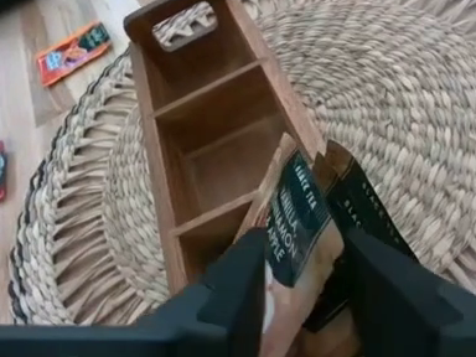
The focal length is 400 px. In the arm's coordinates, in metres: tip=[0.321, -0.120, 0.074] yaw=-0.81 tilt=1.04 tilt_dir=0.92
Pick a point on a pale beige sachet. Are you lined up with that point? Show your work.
Pale beige sachet: at (290, 238)
Spot straight below the gripper: (304, 240)
Gap right in the picture ≈ -0.002 m
Gap up in the picture ≈ -0.002 m
Picture right, in the arm's axes = (cos(yaw), sin(yaw)) = (cos(-0.81), sin(-0.81)) = (0.689, -0.724)
Picture up, in the arm's axes = (-sin(yaw), cos(yaw)) = (0.724, 0.689)
Move = gap right × picture right + gap up × picture up = -0.002 × (0.689, -0.724) + (-0.002) × (0.724, 0.689) = (-0.003, 0.000) m
Target = tip + move = (0.321, -0.120) + (-0.003, 0.000) = (0.318, -0.120) m
Length of the move = √((-0.003)² + 0.000²) = 0.003 m
Lined up (within 0.02 m)? 0.003 < 0.02, so yes
